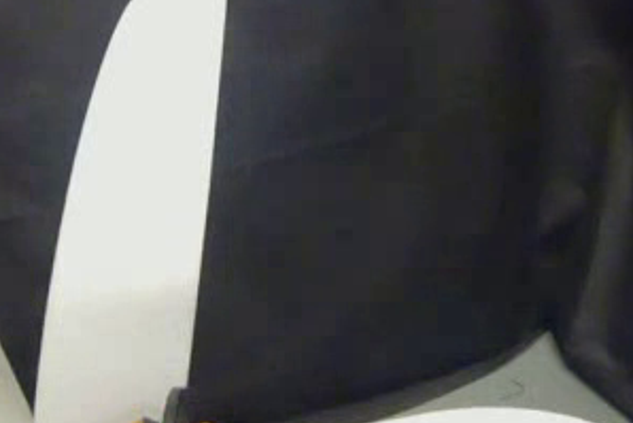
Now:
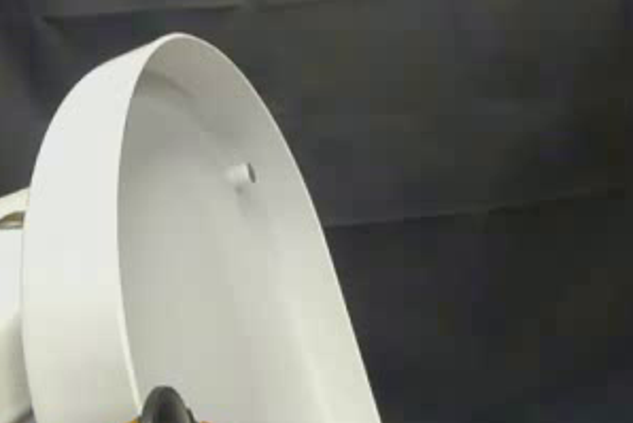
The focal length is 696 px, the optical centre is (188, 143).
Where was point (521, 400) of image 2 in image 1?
[334, 344]
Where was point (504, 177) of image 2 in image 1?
[270, 131]
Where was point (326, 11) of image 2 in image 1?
out of view
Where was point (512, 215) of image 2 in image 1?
[285, 167]
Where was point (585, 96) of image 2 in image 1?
[345, 44]
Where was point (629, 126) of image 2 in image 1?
[396, 69]
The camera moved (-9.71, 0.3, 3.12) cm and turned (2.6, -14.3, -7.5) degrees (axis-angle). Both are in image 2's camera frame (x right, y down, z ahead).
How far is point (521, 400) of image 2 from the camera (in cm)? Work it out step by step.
Same point in image 1: (334, 344)
Lens distortion: too large to triangulate
Estimated depth ≈ 104.7 cm
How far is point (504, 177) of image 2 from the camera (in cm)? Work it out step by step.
Same point in image 1: (270, 131)
Lens distortion: too large to triangulate
Estimated depth ≈ 103.5 cm
